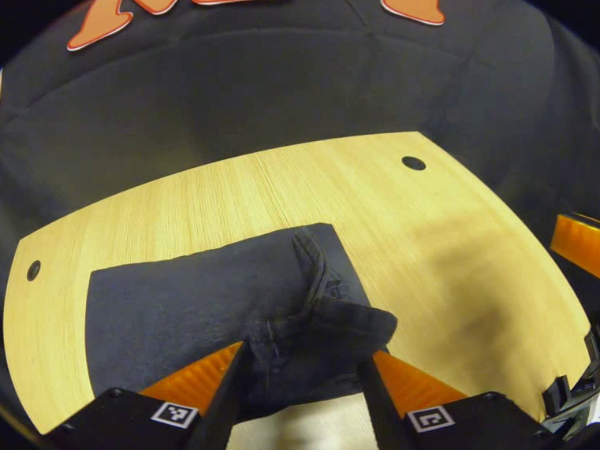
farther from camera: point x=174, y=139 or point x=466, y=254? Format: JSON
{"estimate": "point x=174, y=139"}
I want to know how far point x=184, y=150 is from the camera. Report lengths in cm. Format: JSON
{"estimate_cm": 45.5}
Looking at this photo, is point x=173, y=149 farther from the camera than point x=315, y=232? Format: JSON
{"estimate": true}
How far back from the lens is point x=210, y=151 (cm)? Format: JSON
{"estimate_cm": 48.3}
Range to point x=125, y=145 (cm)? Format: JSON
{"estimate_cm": 38.6}
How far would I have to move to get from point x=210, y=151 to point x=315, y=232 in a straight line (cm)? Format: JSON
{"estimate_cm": 31.2}
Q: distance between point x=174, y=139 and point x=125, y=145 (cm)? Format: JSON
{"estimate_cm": 10.4}
